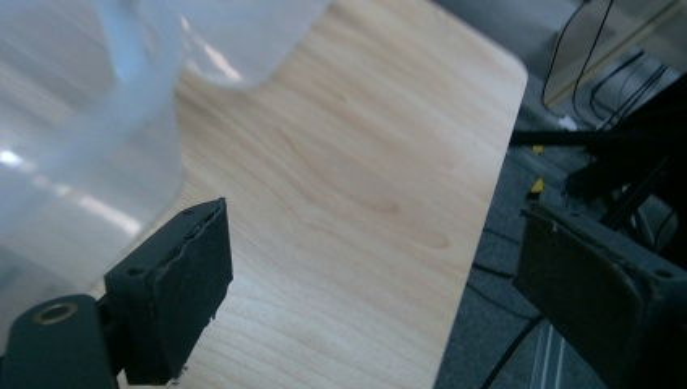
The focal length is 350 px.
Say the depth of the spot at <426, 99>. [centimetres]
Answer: About 29.8 cm.
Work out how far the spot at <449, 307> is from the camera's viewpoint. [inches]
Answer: About 8.7 in.
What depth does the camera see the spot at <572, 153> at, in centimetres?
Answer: About 129.0 cm.
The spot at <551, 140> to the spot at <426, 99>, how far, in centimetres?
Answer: About 103.2 cm.
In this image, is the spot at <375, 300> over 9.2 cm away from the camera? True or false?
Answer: True.
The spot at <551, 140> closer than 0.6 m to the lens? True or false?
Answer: False.
